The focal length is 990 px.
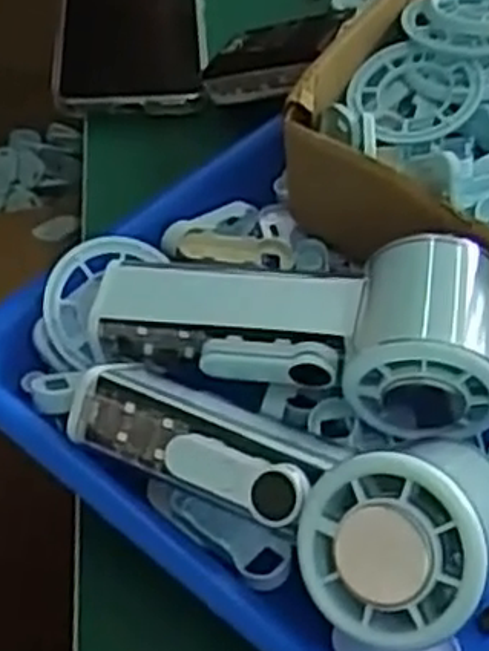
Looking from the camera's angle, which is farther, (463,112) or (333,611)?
(463,112)

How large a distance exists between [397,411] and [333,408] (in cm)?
2.9

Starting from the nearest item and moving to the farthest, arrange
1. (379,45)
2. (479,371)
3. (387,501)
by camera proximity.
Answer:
(387,501) → (479,371) → (379,45)

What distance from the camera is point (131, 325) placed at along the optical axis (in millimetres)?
372

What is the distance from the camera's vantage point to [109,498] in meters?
0.338

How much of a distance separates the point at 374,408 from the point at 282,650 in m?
0.095

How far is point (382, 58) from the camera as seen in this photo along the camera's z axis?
0.422 m

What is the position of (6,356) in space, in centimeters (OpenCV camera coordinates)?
(-9.2, 1.2, 39.0)

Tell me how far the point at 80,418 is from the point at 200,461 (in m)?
0.055

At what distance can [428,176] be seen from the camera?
0.374 metres

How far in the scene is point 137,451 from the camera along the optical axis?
344 mm

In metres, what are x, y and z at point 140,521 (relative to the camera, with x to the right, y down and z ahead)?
(-0.035, 0.066, 0.333)

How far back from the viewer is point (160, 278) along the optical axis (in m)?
0.389

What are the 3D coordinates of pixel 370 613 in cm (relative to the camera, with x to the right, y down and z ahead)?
(3.7, 8.5, 28.8)

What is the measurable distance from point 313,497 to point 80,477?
8.8cm

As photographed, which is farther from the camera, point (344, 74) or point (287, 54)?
point (287, 54)

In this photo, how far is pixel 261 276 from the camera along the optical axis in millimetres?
377

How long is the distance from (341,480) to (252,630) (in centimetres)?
5.7

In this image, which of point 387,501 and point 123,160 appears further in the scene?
point 123,160

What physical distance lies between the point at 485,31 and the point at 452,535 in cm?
22.8

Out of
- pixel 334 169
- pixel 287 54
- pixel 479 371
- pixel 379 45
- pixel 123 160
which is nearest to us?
pixel 479 371

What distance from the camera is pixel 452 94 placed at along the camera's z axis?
0.407 m

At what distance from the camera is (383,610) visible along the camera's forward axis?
28.6cm
